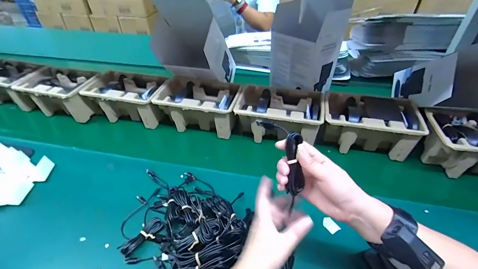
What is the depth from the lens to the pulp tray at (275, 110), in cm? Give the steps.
Edges: (233, 111), (324, 121)
Actual span across the line of sight ≈ 25.2 cm
Span in pixels = √((324 − 233)² + (121 − 111)²) = 92 px
Focal length ≈ 260 px
Depth = focal length × actual span ÷ span in pixels = 260 × 25.2 ÷ 92 = 71.2 cm
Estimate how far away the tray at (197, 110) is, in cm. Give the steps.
Edges: (151, 102), (235, 115)
Actual span across the line of sight ≈ 24.9 cm
Span in pixels = √((235 − 151)² + (115 − 102)²) = 85 px
Depth = focal length × actual span ÷ span in pixels = 260 × 24.9 ÷ 85 = 76.2 cm
